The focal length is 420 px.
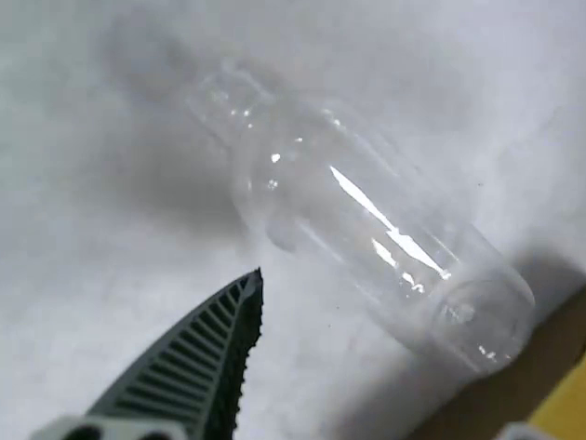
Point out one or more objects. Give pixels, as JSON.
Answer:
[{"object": "clear bottle", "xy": [369, 231]}]

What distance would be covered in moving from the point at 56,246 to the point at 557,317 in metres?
0.195

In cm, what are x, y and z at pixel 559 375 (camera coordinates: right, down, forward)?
(10.3, 6.0, 16.1)

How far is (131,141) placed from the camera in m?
0.124

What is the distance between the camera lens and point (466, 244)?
0.161 meters

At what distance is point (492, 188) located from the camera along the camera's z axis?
159mm

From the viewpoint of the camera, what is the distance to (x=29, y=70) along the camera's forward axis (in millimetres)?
114

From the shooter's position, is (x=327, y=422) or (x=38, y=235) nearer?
(x=38, y=235)

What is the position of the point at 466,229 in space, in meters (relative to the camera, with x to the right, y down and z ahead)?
(0.066, 0.004, 0.159)

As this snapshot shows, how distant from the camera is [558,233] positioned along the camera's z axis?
0.170m

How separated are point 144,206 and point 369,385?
4.18 inches

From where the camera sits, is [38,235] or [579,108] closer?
[38,235]

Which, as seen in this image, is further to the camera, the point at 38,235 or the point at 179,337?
the point at 38,235

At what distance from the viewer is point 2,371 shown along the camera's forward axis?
0.126 metres

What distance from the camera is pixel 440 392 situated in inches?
6.73

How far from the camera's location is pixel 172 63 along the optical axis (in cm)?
12.3

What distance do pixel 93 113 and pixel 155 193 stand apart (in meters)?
0.028

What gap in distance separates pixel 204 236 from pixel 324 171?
0.045 metres
